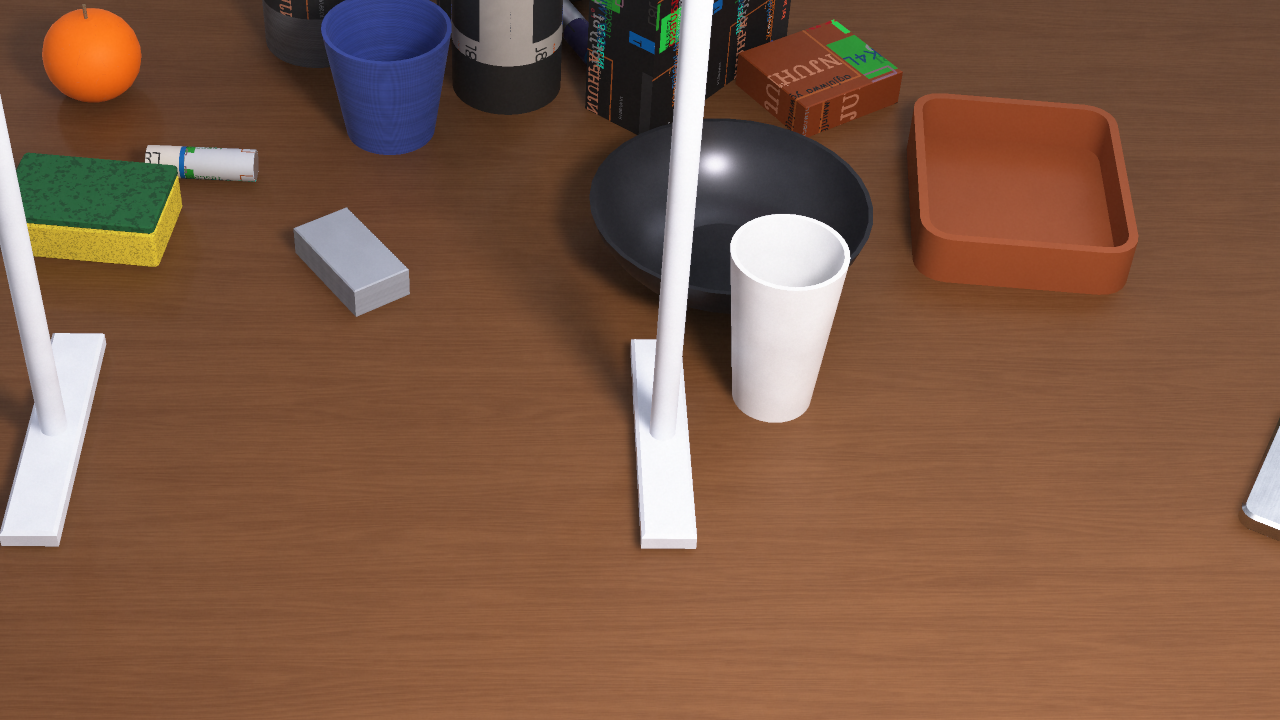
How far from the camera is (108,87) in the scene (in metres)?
1.324

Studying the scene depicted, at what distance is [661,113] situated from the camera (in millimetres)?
1345

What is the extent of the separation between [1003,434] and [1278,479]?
0.155 m

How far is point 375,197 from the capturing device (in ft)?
4.230

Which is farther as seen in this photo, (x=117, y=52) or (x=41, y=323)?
(x=117, y=52)

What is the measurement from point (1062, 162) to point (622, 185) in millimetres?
313

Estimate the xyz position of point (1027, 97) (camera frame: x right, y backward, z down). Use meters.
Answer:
(0.276, -1.411, -0.187)

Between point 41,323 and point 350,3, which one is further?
point 350,3

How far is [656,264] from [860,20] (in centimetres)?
33.5

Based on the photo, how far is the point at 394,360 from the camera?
1.176 metres

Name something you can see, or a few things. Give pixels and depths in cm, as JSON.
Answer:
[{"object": "sponge", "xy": [98, 208], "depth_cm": 121.4}, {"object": "battery", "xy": [207, 162], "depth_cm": 127.9}]

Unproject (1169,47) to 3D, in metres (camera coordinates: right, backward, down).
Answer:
(0.392, -1.468, -0.231)

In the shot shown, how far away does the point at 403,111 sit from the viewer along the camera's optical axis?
1295 mm

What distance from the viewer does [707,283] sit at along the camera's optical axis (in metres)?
1.236

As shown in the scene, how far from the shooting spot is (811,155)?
1276 millimetres

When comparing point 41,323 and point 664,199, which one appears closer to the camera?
point 41,323

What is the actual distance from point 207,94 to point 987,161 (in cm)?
53.6

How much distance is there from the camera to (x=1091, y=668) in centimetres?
103.1
